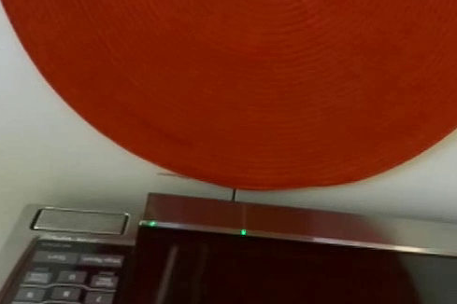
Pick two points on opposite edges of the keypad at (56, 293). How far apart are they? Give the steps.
Real size ≈ 6.2 cm
Endpoints: (14, 287), (112, 303)
Size in the image = √((112 − 14)² + (303 − 287)²) = 99 px
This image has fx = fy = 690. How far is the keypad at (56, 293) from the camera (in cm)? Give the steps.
Distance = focal length × real size / size in the image = 690 × 6.2 / 99 = 43.2 cm
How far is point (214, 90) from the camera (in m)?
0.494
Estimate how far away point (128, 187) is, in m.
0.535
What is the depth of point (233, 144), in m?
0.515
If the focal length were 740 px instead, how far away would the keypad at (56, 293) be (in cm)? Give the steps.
Distance = focal length × real size / size in the image = 740 × 6.2 / 99 = 46.3 cm
